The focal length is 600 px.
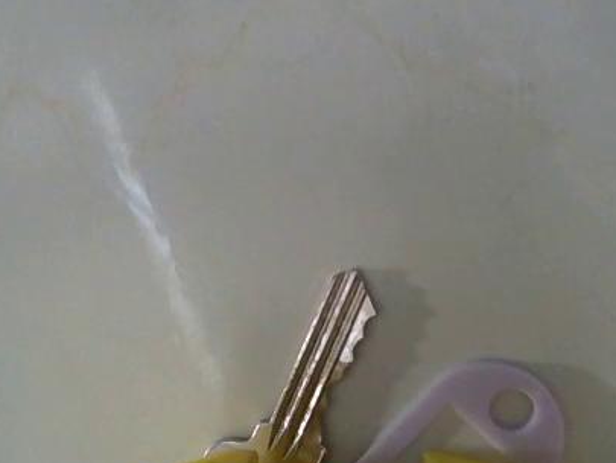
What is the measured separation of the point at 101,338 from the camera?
0.102m

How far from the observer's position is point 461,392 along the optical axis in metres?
0.090

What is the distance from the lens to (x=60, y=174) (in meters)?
0.101

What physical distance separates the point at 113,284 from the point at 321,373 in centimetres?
3.8

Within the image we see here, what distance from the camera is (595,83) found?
82 mm

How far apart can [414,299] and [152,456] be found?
0.174 ft

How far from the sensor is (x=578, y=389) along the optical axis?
0.281ft

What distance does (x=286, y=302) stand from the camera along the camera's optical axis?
3.72 inches

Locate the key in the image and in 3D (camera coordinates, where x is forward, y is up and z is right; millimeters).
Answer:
(330, 341), at (93, -17, 4)

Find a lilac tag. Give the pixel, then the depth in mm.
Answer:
[493,419], 89 mm

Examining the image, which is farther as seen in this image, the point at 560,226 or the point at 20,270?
the point at 20,270

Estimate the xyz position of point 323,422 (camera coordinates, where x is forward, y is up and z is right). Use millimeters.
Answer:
(95, -31, 2)

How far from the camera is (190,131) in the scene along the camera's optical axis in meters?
0.096

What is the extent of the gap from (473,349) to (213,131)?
0.052m

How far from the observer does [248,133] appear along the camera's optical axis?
94mm

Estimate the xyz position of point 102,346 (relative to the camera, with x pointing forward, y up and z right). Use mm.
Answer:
(102, -20, -35)

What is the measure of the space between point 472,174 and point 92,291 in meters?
0.065

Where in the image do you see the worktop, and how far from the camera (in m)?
(304, 83), 0.091 m
